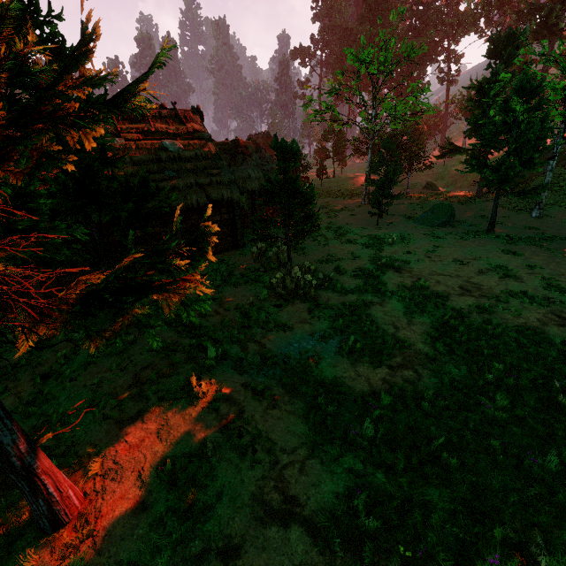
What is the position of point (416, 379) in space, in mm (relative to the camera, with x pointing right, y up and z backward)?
(3488, -2521, -7367)

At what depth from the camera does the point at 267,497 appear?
4.34 m

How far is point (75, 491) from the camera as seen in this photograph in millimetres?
4375

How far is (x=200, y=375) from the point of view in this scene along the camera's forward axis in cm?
679

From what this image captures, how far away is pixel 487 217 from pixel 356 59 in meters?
15.5

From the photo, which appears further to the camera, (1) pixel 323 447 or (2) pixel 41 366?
(2) pixel 41 366

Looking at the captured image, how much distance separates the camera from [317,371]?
7766 millimetres

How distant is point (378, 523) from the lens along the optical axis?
381 cm

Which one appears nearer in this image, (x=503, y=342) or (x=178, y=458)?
(x=178, y=458)

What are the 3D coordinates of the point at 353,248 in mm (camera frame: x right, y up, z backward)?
(4437, 2205, -17859)

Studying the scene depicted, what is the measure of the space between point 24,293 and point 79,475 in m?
10.6

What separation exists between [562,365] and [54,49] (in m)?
14.7

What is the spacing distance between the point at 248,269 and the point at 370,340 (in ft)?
27.0

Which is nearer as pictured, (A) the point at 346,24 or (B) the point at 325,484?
(B) the point at 325,484

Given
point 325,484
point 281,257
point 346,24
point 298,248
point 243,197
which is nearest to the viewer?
point 325,484

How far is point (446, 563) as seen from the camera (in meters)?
3.49

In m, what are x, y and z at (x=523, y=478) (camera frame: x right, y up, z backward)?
(4.12, -3.35, -4.86)

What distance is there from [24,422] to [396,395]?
8631mm

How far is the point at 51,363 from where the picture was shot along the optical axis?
27.0ft

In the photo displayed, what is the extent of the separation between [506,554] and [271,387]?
479cm

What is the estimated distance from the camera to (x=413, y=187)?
35.3 metres

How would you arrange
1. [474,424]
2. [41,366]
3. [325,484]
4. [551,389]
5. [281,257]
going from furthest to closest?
[281,257]
[41,366]
[551,389]
[474,424]
[325,484]

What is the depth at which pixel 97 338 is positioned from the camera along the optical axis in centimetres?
332
